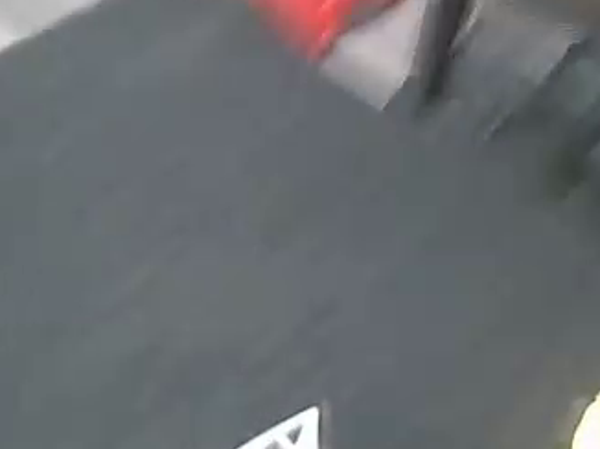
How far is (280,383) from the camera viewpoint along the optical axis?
0.441 meters

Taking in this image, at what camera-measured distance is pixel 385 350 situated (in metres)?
0.464

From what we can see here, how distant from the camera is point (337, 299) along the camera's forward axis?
0.482 m

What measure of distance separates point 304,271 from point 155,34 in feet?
0.716

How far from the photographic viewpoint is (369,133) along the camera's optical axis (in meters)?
0.571

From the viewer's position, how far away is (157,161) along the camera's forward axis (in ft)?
1.743

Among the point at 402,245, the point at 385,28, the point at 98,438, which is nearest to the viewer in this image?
the point at 98,438

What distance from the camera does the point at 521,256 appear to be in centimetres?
52.2

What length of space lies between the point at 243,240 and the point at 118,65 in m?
0.162

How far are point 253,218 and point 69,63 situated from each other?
0.169m

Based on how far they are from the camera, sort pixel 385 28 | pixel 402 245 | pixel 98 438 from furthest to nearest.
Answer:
pixel 385 28
pixel 402 245
pixel 98 438

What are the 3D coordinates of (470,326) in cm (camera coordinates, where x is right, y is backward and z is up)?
(10.0, -48.3, -6.0)

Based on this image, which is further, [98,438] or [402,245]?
[402,245]

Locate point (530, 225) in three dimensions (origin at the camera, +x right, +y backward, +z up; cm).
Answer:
(15.2, -54.1, 0.0)

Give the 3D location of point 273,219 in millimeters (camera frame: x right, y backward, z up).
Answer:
(-16, -513, 3)

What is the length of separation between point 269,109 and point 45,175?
0.150 meters

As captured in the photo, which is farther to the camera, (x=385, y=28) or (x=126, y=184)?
(x=385, y=28)

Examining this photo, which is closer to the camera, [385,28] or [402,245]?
[402,245]

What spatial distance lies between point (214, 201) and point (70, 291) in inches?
4.02

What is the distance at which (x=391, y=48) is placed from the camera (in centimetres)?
167.2

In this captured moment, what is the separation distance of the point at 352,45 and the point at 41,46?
1.151m

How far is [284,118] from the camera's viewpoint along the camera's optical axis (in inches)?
22.40

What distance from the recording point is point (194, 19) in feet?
2.024
